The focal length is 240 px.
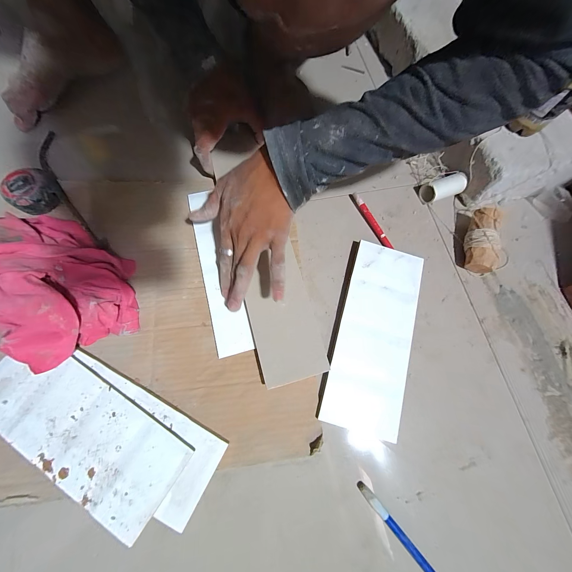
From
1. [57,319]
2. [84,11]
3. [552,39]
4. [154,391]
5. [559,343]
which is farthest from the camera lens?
[84,11]

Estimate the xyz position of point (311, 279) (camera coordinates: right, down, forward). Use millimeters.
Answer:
(37, -9, 358)

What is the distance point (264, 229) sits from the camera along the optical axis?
27.4 cm

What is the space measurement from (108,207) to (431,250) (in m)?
0.506

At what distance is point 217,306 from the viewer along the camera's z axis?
0.327 m

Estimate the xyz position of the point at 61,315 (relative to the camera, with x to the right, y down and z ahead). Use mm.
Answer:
(-236, 31, 254)

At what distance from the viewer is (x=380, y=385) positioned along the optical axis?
1.013 feet

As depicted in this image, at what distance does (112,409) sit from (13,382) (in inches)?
4.76

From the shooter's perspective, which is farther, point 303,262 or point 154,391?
point 303,262

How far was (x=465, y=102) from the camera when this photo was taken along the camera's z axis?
0.204 m

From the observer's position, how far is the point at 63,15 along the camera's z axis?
15.28 inches

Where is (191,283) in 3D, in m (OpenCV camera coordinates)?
(-0.133, -0.003, 0.341)

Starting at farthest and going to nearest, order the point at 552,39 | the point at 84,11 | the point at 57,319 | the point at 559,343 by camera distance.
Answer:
the point at 84,11
the point at 559,343
the point at 57,319
the point at 552,39

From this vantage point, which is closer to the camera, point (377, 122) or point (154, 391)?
point (377, 122)

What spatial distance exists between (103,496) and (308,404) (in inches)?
9.29

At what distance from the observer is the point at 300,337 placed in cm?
31.4

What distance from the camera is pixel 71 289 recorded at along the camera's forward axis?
29.0 cm

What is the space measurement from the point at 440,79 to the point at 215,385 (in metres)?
0.383

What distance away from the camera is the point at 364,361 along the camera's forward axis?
1.036ft

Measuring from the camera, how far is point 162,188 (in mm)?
391

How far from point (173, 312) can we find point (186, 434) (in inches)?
5.88

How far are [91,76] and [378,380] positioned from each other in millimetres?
698

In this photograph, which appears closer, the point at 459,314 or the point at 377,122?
the point at 377,122
